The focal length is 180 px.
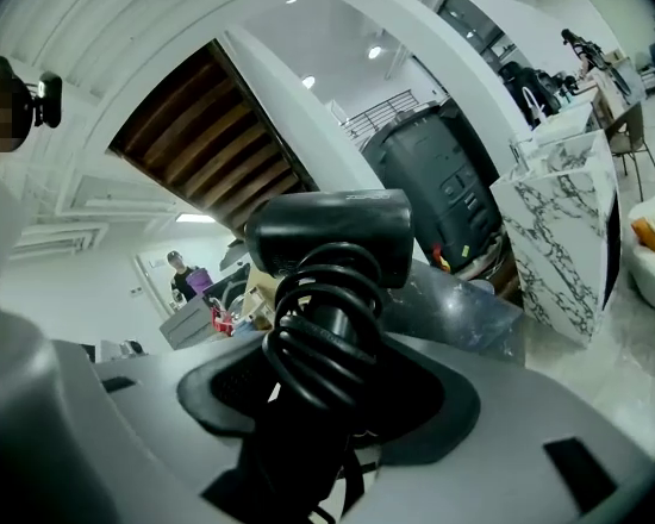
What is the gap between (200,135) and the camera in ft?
4.218

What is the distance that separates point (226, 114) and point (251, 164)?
2.054 feet

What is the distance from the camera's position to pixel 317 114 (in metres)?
0.722

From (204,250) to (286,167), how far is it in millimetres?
2496

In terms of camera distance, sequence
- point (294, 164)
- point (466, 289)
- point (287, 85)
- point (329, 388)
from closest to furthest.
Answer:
point (329, 388), point (466, 289), point (287, 85), point (294, 164)

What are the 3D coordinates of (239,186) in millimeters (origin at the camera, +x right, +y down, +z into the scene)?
(-1102, -934, 1989)

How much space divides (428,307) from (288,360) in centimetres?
26.9

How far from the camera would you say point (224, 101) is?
3.663 feet

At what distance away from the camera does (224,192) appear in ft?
6.106

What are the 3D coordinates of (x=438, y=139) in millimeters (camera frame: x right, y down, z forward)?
(644, -681, 792)

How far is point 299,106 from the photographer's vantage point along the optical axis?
0.725 m

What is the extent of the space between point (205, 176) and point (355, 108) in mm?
5529

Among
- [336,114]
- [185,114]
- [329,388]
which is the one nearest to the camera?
[329,388]

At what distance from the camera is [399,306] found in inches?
13.04

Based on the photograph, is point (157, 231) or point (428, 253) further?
point (157, 231)

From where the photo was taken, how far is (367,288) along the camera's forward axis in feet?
0.338

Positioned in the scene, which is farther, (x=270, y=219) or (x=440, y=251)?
(x=440, y=251)

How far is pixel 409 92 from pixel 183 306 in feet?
26.754

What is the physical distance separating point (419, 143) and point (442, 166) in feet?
0.584

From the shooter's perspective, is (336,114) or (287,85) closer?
(287,85)

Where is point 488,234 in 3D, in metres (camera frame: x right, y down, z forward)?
(0.989, -0.148, 0.877)

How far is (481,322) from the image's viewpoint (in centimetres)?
18.6

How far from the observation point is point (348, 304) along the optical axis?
0.312ft
